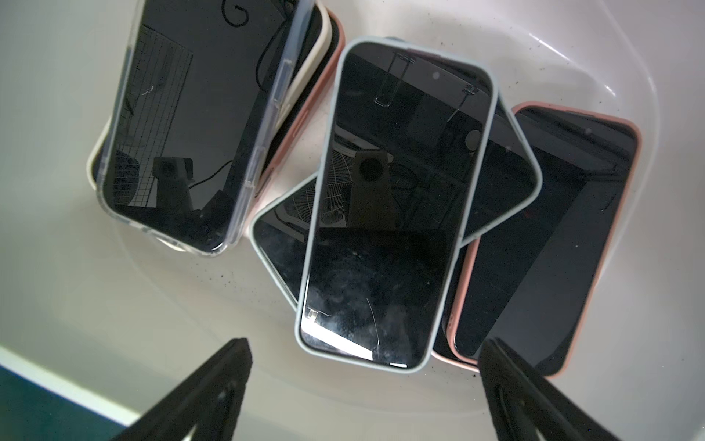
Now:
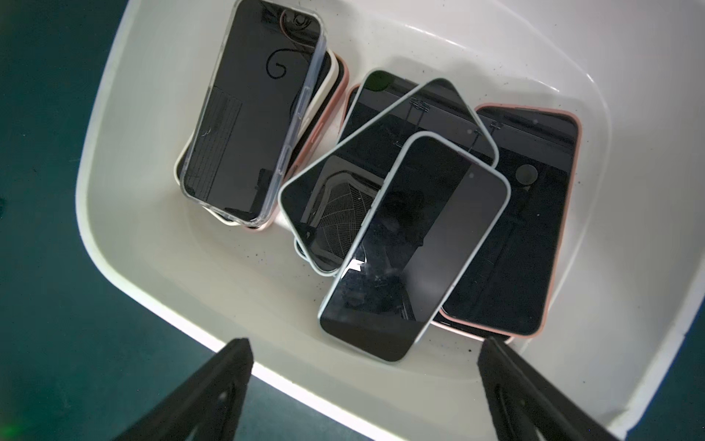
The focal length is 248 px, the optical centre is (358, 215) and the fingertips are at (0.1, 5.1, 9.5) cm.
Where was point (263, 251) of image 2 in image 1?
[230, 271]
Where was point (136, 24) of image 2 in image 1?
out of view
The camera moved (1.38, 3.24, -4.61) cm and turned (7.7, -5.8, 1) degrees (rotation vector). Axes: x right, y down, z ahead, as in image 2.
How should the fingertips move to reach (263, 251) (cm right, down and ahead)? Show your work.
Same point in image 1: (230, 271)
Lens distortion: small
Corrected for the turn = (230, 271) rotated by (-7.7, 5.8, -1) degrees = (257, 306)
Parallax in y = 306 - 251 = 55 px
Pixels from centre = 306 - 215 = 91 px
Depth = (focal length * move down - pixels from centre * move ahead) / parallax = (248 * 3.24 - 91 * (-4.61)) / 55 = (803.52 - (-419.51)) / 55 = 1223.03 / 55 = 22.2 cm
Right of the camera: about -8.5 cm
Down from the camera: about 3.0 cm
From the fingertips = (right, down, depth) - fingertips = (-8.5, 3.0, 22.2) - (0.1, 5.1, 9.5) = (-8.6, -2.1, 12.7) cm
Between the fingers? no
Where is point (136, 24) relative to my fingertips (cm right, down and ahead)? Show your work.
Same point in image 1: out of view, so can't triangulate
Depth: about 15.3 cm
Right of the camera: about -13.8 cm
Down from the camera: about -11.0 cm
From the fingertips = (right, down, depth) - fingertips = (-13.8, -11.0, 15.3) - (0.1, 5.1, 9.5) = (-13.9, -16.1, 5.8) cm
Between the fingers? no
